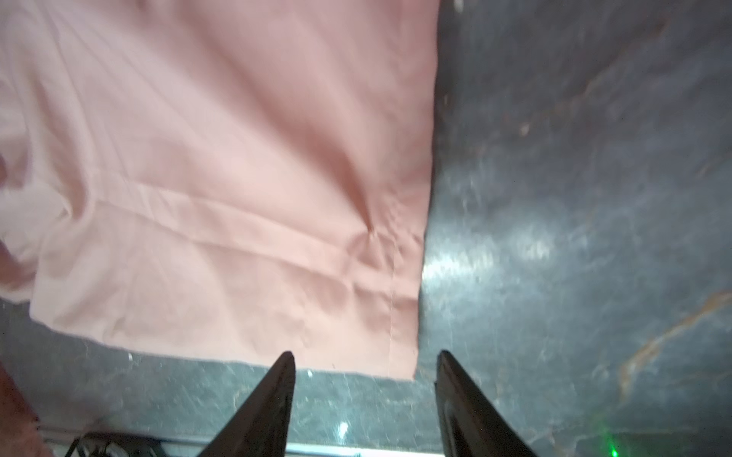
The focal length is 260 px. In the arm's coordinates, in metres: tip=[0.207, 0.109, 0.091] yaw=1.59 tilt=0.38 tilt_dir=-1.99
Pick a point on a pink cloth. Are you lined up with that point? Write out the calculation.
Pink cloth: pixel (217, 135)
Going straight down, the gripper lands at: (396, 276)
Error right in the picture ≈ -0.105 m
Error up in the picture ≈ 0.076 m
Picture right, in the arm's axes = (cos(yaw), sin(yaw)) = (cos(1.59), sin(1.59)) = (-0.019, 1.000)
Picture up, in the arm's axes = (-sin(yaw), cos(yaw)) = (-1.000, -0.019)
Move = error right × picture right + error up × picture up = -0.105 × (-0.019, 1.000) + 0.076 × (-1.000, -0.019) = (-0.074, -0.106) m
Target = tip + move = (0.207, 0.109) + (-0.074, -0.106) = (0.133, 0.003) m
Length of the move = √((-0.074)² + (-0.106)²) = 0.129 m
Lined up (within 0.02 m)? 0.129 ≥ 0.02, so no
